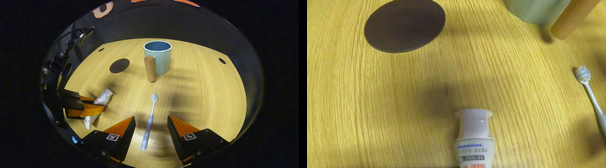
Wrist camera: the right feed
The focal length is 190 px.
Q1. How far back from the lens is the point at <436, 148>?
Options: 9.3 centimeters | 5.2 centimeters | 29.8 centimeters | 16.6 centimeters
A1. 16.6 centimeters

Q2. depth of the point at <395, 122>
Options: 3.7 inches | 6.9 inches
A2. 6.9 inches

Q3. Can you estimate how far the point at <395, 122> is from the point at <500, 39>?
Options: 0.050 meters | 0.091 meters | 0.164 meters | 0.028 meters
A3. 0.164 meters

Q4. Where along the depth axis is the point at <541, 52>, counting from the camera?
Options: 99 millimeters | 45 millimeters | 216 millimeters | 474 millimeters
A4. 216 millimeters

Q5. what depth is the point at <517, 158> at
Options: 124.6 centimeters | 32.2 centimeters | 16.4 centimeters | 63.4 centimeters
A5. 16.4 centimeters

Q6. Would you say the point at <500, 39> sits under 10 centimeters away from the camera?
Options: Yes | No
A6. No

